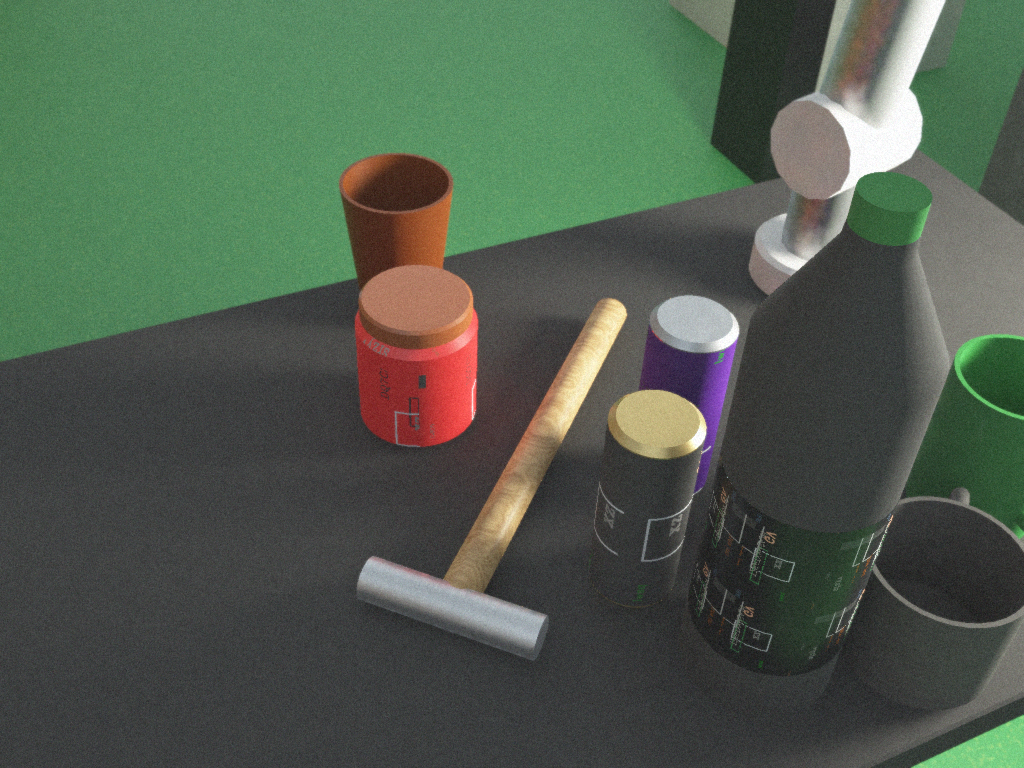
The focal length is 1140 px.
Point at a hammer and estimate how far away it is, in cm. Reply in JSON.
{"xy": [500, 518], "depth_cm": 69.9}
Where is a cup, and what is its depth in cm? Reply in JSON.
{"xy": [396, 230], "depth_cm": 79.6}
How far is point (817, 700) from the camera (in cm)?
64.1
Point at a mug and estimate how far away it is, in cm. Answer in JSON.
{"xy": [943, 581], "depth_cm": 69.2}
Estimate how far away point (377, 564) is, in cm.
66.7
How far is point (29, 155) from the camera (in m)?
2.31
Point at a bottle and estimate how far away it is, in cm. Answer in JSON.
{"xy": [815, 457], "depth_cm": 50.0}
